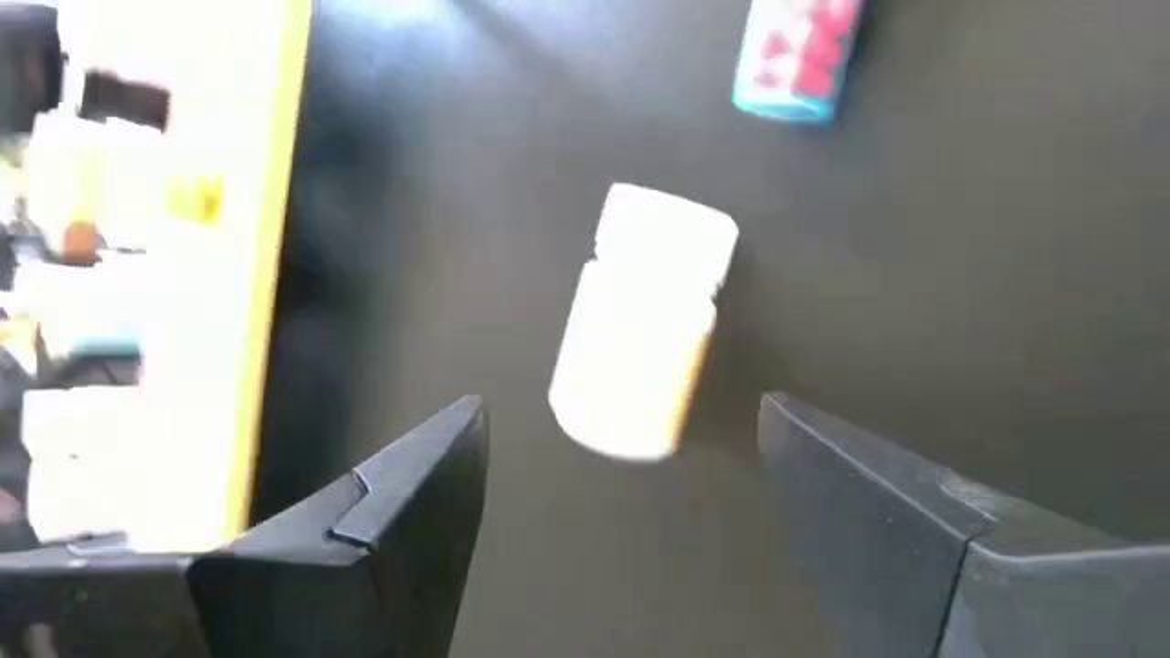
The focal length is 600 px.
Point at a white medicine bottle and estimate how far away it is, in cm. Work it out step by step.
Location: (638, 320)
Opposite edges: (571, 305), (708, 344)
Size in pixels = sqrt((708 - 571)^2 + (344 - 305)^2) = 142 px
Physical size ≈ 3.7 cm
Distance from the camera = focal length * physical size / size in pixels = 600 * 3.7 / 142 = 15.6 cm
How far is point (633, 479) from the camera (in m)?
0.177
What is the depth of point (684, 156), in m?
0.170
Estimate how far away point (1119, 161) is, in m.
0.105
